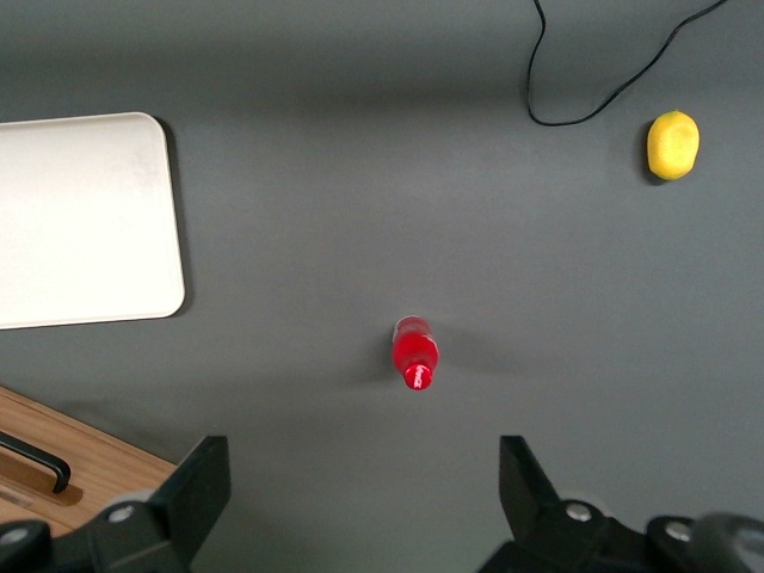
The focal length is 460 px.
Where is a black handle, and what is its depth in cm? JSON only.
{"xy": [36, 458], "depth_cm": 50.7}
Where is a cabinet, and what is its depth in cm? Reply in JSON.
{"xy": [72, 458], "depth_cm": 56.9}
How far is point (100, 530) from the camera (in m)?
0.094
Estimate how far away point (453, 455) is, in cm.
64.5
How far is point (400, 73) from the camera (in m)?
0.582
